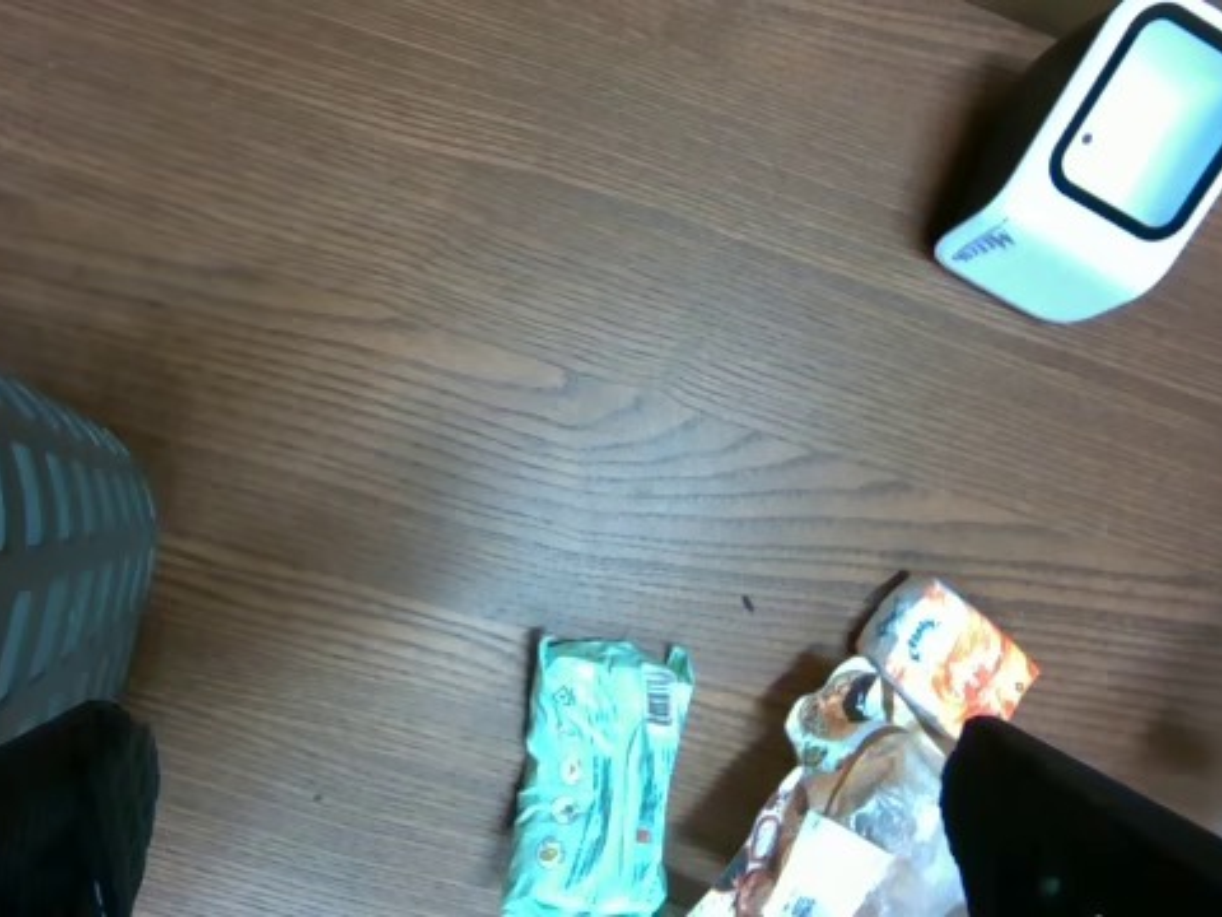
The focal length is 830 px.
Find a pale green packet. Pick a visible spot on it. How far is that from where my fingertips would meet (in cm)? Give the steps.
Where the fingertips would meet: pixel (532, 754), depth ~ 9.5 cm
Pale green packet: pixel (607, 696), depth ~ 36.8 cm
Ahead = object depth - fingertip depth = 36.8 - 9.5 = 27.3 cm
Right of the fingertips ~ 3.0 cm
Down from the fingertips ~ 7.1 cm
Distance = sqrt(ahead**2 + right**2 + down**2) = sqrt(27.3**2 + 3.0**2 + 7.1**2) = 28.4 cm
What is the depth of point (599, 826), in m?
0.359
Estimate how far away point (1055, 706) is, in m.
0.430
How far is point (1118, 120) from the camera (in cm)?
36.0
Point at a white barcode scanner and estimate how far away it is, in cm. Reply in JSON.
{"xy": [1144, 103], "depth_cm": 35.8}
